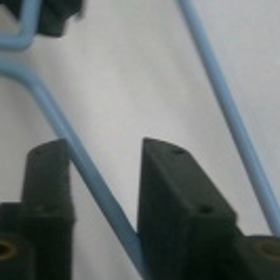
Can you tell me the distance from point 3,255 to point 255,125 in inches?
5.43

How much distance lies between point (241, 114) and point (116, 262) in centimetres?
7.6

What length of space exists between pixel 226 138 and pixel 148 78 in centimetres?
4.1

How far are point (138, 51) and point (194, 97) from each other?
3.3cm

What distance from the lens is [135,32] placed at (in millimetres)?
209

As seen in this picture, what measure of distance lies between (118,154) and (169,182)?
101 mm

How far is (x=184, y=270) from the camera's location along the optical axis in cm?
8.0

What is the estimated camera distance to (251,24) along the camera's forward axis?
20.4 cm

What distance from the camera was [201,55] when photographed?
201 millimetres

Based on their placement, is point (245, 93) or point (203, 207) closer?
point (203, 207)

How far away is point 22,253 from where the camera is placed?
70mm

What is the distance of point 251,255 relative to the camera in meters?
0.073

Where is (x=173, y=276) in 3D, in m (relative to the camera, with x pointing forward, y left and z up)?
(0.084, -0.006, -0.025)

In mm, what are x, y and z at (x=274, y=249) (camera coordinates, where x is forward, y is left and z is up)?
(76, -21, -17)

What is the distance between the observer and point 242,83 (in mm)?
195

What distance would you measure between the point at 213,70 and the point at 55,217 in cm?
13.5

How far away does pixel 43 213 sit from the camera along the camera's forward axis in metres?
0.078

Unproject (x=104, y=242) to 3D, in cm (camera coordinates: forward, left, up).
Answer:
(17.8, 1.4, -4.0)

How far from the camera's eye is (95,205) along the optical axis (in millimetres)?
183
